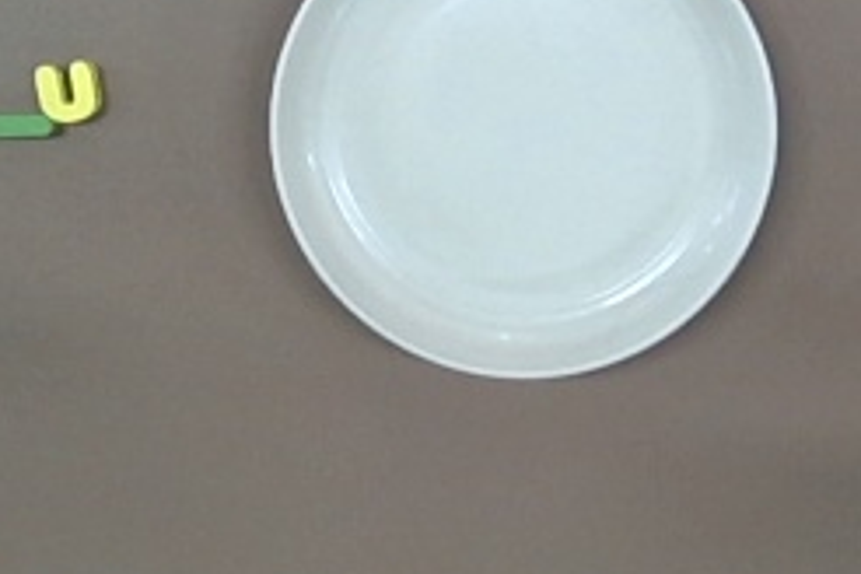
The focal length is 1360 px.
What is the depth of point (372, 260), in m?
0.560
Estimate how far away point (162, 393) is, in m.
0.581
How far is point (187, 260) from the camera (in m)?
0.571
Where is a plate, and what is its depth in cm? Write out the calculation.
Pixel: (526, 103)
Endpoints: (271, 127), (775, 127)
Size in pixels = 775 - 271 = 504 px
Physical size ≈ 19.9 cm
Depth = focal length * physical size / size in pixels = 1360 * 19.9 / 504 = 53.7 cm
